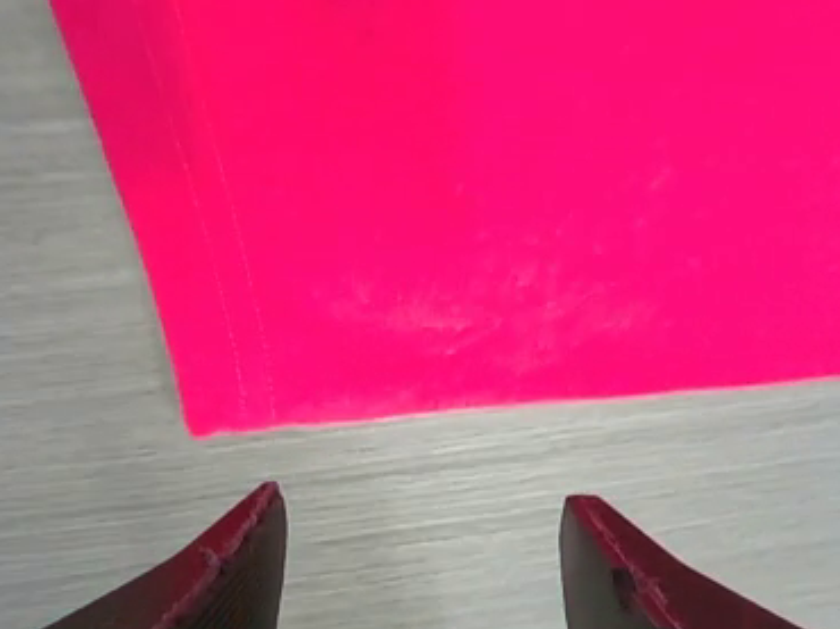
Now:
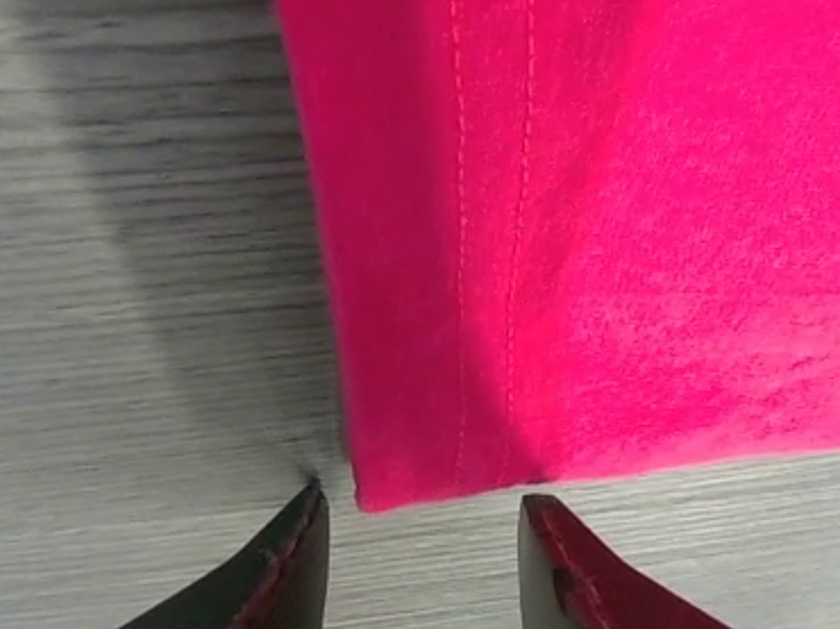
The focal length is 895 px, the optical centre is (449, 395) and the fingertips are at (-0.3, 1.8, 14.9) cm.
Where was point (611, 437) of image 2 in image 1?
[342, 390]
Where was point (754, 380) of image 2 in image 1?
[435, 347]
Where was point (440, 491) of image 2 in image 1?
[237, 422]
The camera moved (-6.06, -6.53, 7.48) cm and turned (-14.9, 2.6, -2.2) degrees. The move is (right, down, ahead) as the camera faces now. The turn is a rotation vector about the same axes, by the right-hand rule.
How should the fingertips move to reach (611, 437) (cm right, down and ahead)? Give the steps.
In image 1: (342, 390)
Lens distortion: small
Without the rotation = (342, 390) rotated by (14.9, -2.6, 2.2) degrees = (300, 145)
Disparity in x = 300 - 611 = -311 px
Pixels from centre = 300 - 449 = -149 px
Depth = (focal length * move right - pixels from centre * move ahead) / disparity = (895 * (-6.06) - (-149) * 7.48) / (-311) = (-5423.7 - (-1114.52)) / (-311) = -4309.18 / (-311) = 13.9 cm
Right of the camera = (x - centre x) * depth / focal length = (611 - 449) * 13.9 / 895 = 2.5 cm
Down from the camera = (y - centre y) * depth / focal length = (437 - 395) * 13.9 / 895 = 0.7 cm
From the fingertips = (right, down, depth) - fingertips = (2.5, 0.7, 13.9) - (-0.3, 1.8, 14.9) = (2.8, -1.1, -1.0) cm
Between the fingers? maybe
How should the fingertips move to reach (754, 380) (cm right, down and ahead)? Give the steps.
In image 1: (435, 347)
Lens distortion: small
Without the rotation = (435, 347) rotated by (14.9, -2.6, 2.2) degrees = (399, 103)
Disparity in x = 399 - 754 = -355 px
Pixels from centre = 399 - 449 = -50 px
Depth = (focal length * move right - pixels from centre * move ahead) / disparity = (895 * (-6.06) - (-50) * 7.48) / (-355) = (-5423.7 - (-374)) / (-355) = -5049.7 / (-355) = 14.2 cm
Right of the camera = (x - centre x) * depth / focal length = (754 - 449) * 14.2 / 895 = 4.8 cm
Down from the camera = (y - centre y) * depth / focal length = (380 - 395) * 14.2 / 895 = -0.2 cm
From the fingertips = (right, down, depth) - fingertips = (4.8, -0.2, 14.2) - (-0.3, 1.8, 14.9) = (5.1, -2.0, -0.7) cm
Between the fingers? no
